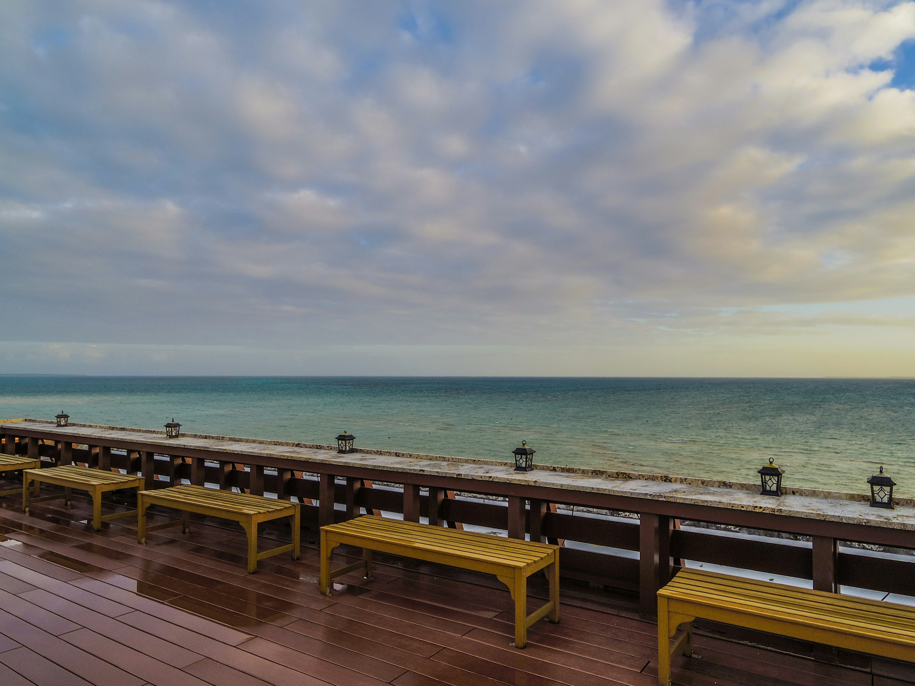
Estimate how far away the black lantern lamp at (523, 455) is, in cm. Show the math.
Edges: (523, 439), (523, 472)
Physical size: about 25.0 cm
Apparent size = 472 - 439 = 33 px
Focal length: about 470 px
Distance from the camera = focal length * physical size / apparent size = 470 * 25.0 / 33 = 356.1 cm
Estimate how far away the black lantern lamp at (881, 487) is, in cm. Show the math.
Edges: (881, 465), (881, 508)
Physical size: about 23.1 cm
Apparent size = 508 - 465 = 43 px
Distance from the camera = focal length * physical size / apparent size = 470 * 23.1 / 43 = 252.5 cm
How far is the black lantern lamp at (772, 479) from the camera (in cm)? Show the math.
Edges: (770, 457), (770, 495)
Physical size: about 22.9 cm
Apparent size = 495 - 457 = 38 px
Distance from the camera = focal length * physical size / apparent size = 470 * 22.9 / 38 = 283.2 cm
